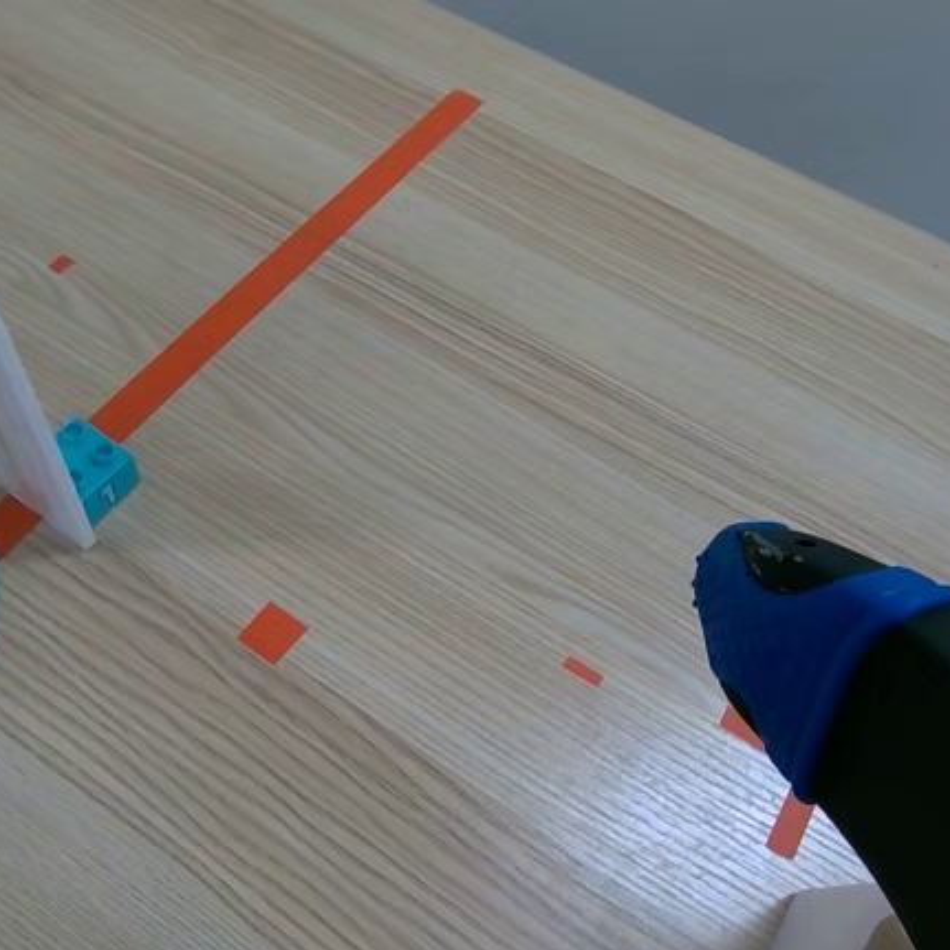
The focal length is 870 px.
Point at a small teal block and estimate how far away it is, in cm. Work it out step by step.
Location: (100, 466)
Edge pixels: (83, 421), (118, 504)
Size in the image = √((118 − 83)² + (504 − 421)²) = 90 px
True size ≈ 3.6 cm
Depth = focal length × true size ÷ size in the image = 870 × 3.6 ÷ 90 = 34.8 cm
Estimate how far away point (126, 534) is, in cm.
34.4
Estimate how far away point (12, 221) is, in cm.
41.7
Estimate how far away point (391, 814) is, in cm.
30.2
